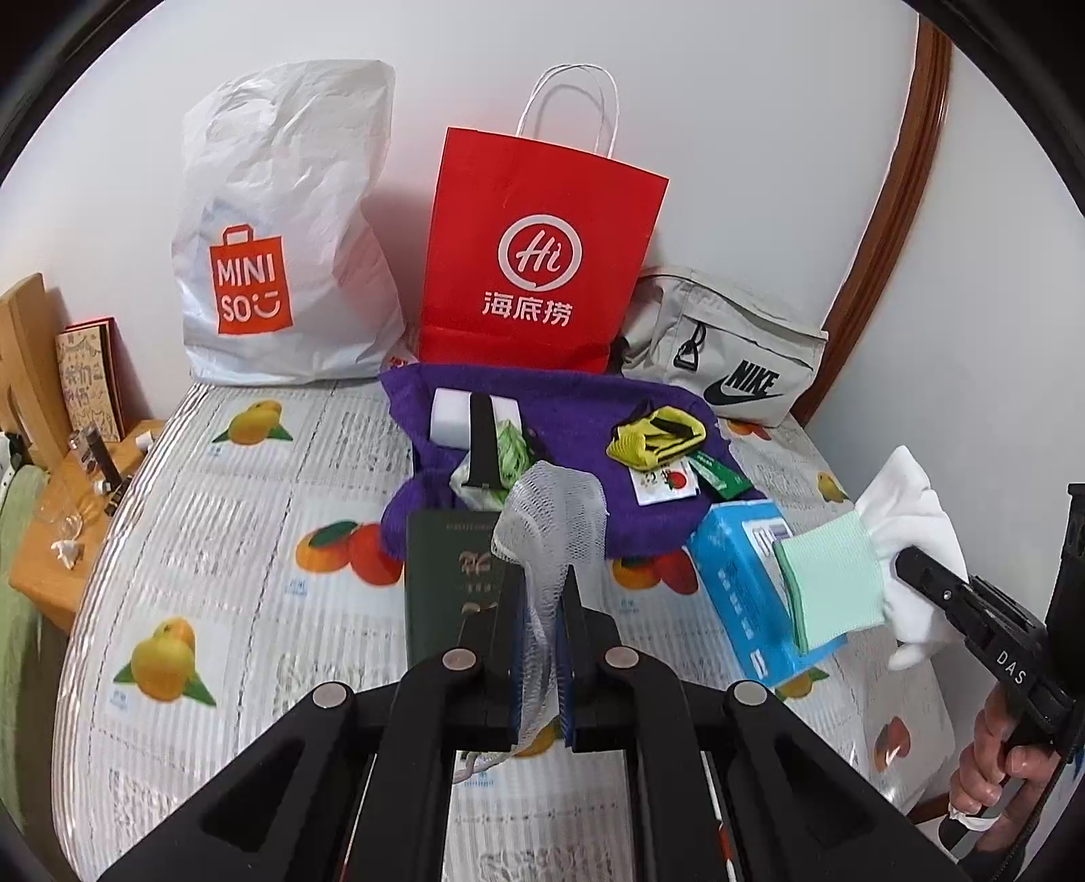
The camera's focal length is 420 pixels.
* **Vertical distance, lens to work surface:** 10.4 in
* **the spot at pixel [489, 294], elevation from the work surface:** 3.9 in
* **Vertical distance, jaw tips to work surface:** 5.9 in
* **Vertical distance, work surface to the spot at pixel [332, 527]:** 0.0 in
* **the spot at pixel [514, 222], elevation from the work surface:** 7.2 in
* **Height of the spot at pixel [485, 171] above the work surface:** 9.0 in
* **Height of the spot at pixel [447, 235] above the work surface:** 6.2 in
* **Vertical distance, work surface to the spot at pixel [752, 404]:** 1.4 in
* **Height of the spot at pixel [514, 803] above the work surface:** 0.0 in
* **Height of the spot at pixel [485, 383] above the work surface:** 0.9 in
